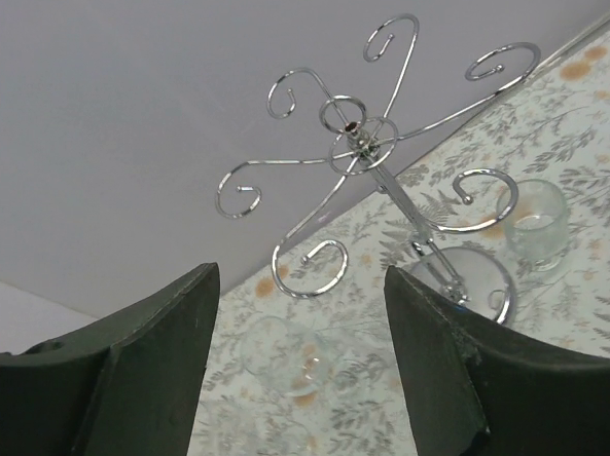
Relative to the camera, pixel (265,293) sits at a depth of 71.0 centimeters.
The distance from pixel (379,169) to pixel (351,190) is 39.5 centimeters.
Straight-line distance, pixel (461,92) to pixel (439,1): 16.0 centimeters.
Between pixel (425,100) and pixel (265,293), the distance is 41.7 centimeters.
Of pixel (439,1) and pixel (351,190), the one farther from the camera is pixel (351,190).
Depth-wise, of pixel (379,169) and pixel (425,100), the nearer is pixel (379,169).
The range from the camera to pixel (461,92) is 65.2 centimeters.
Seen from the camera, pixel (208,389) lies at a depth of 66.8 centimeters.
